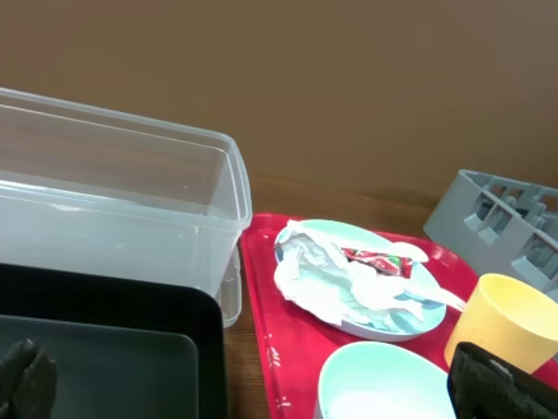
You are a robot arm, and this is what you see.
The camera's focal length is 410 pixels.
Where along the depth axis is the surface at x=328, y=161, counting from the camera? Roughly 66 centimetres from the viewpoint.
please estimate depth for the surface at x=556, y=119 Close to 70 centimetres.
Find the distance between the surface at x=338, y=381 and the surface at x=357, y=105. 43 centimetres or so.
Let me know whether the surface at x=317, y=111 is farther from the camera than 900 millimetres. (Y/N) N
